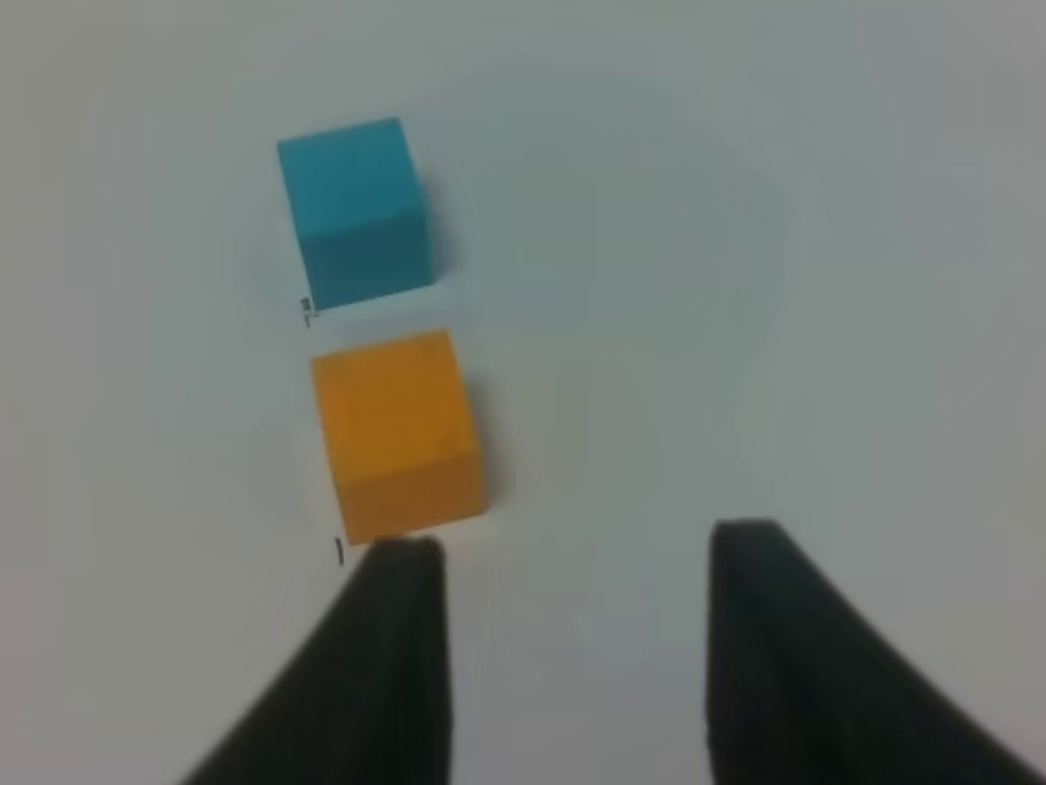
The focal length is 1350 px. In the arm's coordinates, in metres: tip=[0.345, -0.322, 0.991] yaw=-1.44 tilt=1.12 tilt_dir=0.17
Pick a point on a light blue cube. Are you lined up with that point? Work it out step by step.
Light blue cube: pixel (353, 207)
Where the gripper would land if lowered vertically: below the image
Offset right in the image ≈ -0.060 m
Offset up in the image ≈ 0.230 m
Image right, in the arm's axes = (cos(yaw), sin(yaw)) = (cos(-1.44), sin(-1.44)) = (0.130, -0.991)
Image up, in the arm's axes = (-sin(yaw), cos(yaw)) = (0.991, 0.130)
Move = offset right × image right + offset up × image up = -0.060 × (0.130, -0.991) + 0.230 × (0.991, 0.130) = (0.220, 0.089) m
Target = tip + move = (0.345, -0.322) + (0.220, 0.089) = (0.565, -0.233) m
Distance to move = √(0.220² + 0.089²) = 0.237 m
Lined up (within 0.02 m)? 0.237 ≥ 0.02, so no
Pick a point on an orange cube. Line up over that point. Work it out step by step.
Orange cube: pixel (391, 435)
Where the gripper would land if lowered vertically: below the image
Offset right in the image ≈ -0.044 m
Offset up in the image ≈ 0.149 m
Image right, in the arm's axes = (cos(yaw), sin(yaw)) = (cos(-1.44), sin(-1.44)) = (0.130, -0.991)
Image up, in the arm's axes = (-sin(yaw), cos(yaw)) = (0.991, 0.130)
Move = offset right × image right + offset up × image up = -0.044 × (0.130, -0.991) + 0.149 × (0.991, 0.130) = (0.142, 0.063) m
Target = tip + move = (0.345, -0.322) + (0.142, 0.063) = (0.487, -0.259) m
Distance to move = √(0.142² + 0.063²) = 0.155 m
Lined up to begin with (within 0.02 m)? 0.155 ≥ 0.02, so no
